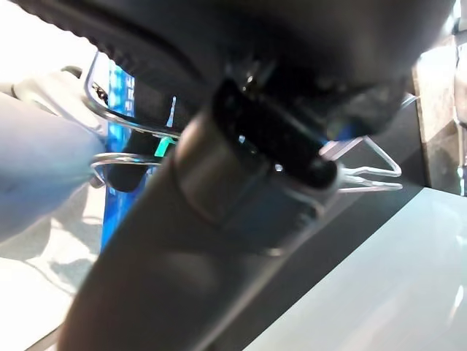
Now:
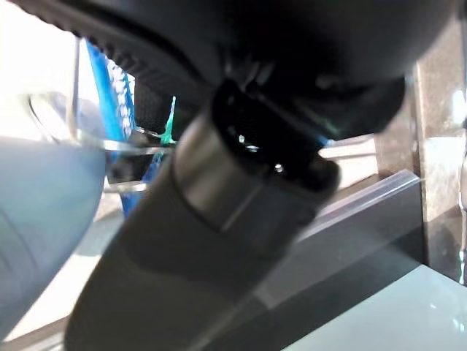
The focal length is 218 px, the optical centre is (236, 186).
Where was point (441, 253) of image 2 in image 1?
[442, 172]
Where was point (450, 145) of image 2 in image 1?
[441, 57]
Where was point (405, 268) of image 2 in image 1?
[408, 194]
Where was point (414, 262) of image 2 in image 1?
[415, 186]
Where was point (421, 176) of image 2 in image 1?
[416, 94]
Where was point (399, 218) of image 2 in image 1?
[398, 142]
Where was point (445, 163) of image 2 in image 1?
[438, 76]
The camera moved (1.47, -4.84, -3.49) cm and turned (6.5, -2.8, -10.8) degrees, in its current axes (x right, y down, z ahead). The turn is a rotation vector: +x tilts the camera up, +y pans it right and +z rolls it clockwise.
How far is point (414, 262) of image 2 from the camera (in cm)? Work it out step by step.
Match in image 1: (415, 186)
Lens distortion: small
Without the rotation = (415, 186) rotated by (-6.5, 2.8, 10.8) degrees = (431, 248)
Disparity in x = 431 - 414 = 17 px
Pixels from centre = 431 - 236 = 195 px
Depth = (focal length * move right - pixels from centre * move ahead) / disparity = (218 * 1.47 - 195 * (-3.49)) / 17 = (320.46 - (-680.55)) / 17 = 1001.01 / 17 = 58.9 cm
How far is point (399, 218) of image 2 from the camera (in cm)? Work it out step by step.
Match in image 1: (398, 142)
Lens distortion: small
Without the rotation = (398, 142) rotated by (-6.5, 2.8, 10.8) degrees = (417, 199)
Disparity in y = 199 - 218 = -19 px
Pixels from centre = 199 - 186 = 13 px
Depth = (focal length * move down - pixels from centre * move ahead) / disparity = (218 * (-4.84) - 13 * (-3.49)) / (-19) = (-1055.12 - (-45.37)) / (-19) = -1009.75 / (-19) = 53.1 cm
